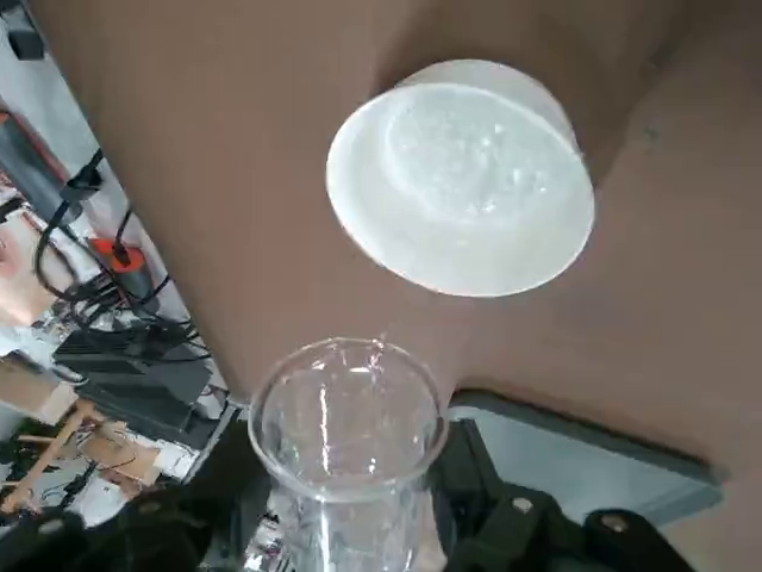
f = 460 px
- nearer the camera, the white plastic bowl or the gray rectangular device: The white plastic bowl.
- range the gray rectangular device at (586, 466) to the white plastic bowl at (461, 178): 36 centimetres.
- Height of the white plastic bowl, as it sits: 5 centimetres.
